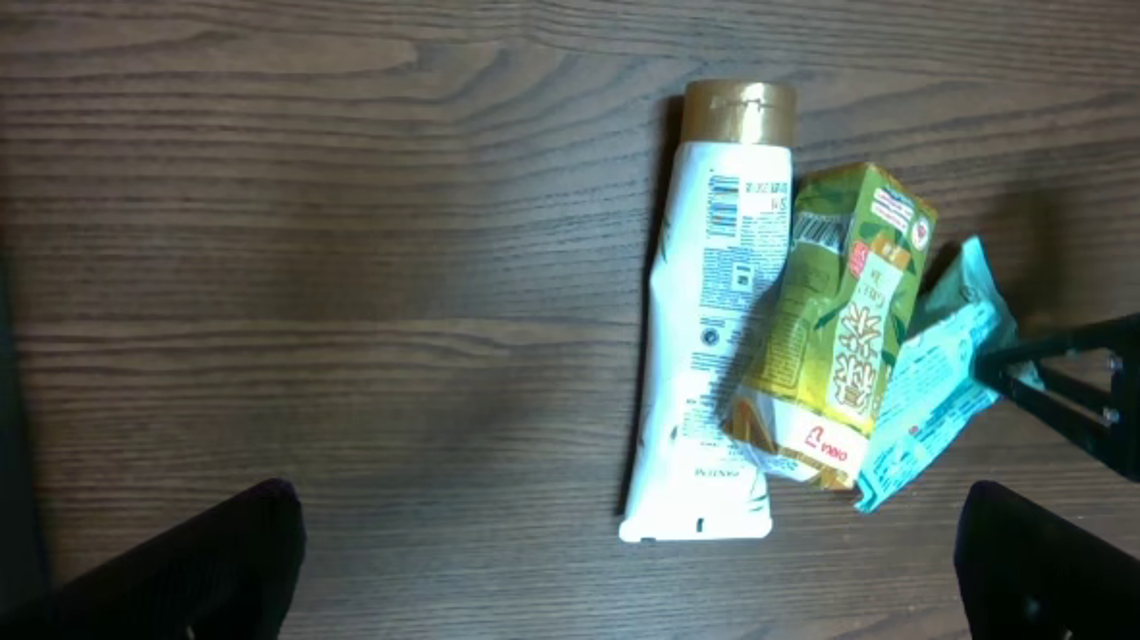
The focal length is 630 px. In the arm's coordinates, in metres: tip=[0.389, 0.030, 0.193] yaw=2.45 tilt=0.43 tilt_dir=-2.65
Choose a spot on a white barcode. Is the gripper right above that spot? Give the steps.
White barcode: at (722, 189)
Going straight down, the gripper lands at: (542, 344)
Gap right in the picture ≈ 0.072 m
Gap up in the picture ≈ 0.069 m
Picture right, in the arm's axes = (cos(yaw), sin(yaw)) = (cos(2.45), sin(2.45)) = (-0.770, 0.638)
Picture up, in the arm's axes = (-sin(yaw), cos(yaw)) = (-0.638, -0.770)
Move = gap right × picture right + gap up × picture up = 0.072 × (-0.770, 0.638) + 0.069 × (-0.638, -0.770) = (-0.099, -0.007) m
New position = tip + move = (0.389, 0.030) + (-0.099, -0.007) = (0.290, 0.023) m
Length of the move = √((-0.099)² + (-0.007)²) = 0.099 m
Lined up (within 0.02 m)? 0.099 ≥ 0.02, so no
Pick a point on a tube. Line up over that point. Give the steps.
Tube: at (697, 498)
Going straight down, the gripper lands at: (542, 344)
Gap right in the picture ≈ 0.069 m
Gap up in the picture ≈ -0.070 m
Picture right, in the arm's axes = (cos(yaw), sin(yaw)) = (cos(2.45), sin(2.45)) = (-0.770, 0.638)
Picture up, in the arm's axes = (-sin(yaw), cos(yaw)) = (-0.638, -0.770)
Move = gap right × picture right + gap up × picture up = 0.069 × (-0.770, 0.638) + (-0.070) × (-0.638, -0.770) = (-0.008, 0.098) m
New position = tip + move = (0.389, 0.030) + (-0.008, 0.098) = (0.381, 0.128) m
Length of the move = √((-0.008)² + 0.098²) = 0.098 m
Lined up before the move (within 0.02 m)? 0.098 ≥ 0.02, so no
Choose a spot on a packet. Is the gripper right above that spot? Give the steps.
Packet: at (807, 396)
Going straight down, the gripper lands at: (542, 344)
Gap right in the picture ≈ 0.099 m
Gap up in the picture ≈ -0.013 m
Picture right, in the arm's axes = (cos(yaw), sin(yaw)) = (cos(2.45), sin(2.45)) = (-0.770, 0.638)
Picture up, in the arm's axes = (-sin(yaw), cos(yaw)) = (-0.638, -0.770)
Move = gap right × picture right + gap up × picture up = 0.099 × (-0.770, 0.638) + (-0.013) × (-0.638, -0.770) = (-0.068, 0.073) m
New position = tip + move = (0.389, 0.030) + (-0.068, 0.073) = (0.321, 0.103) m
Length of the move = √((-0.068)² + 0.073²) = 0.100 m
Lined up (within 0.02 m)? 0.100 ≥ 0.02, so no
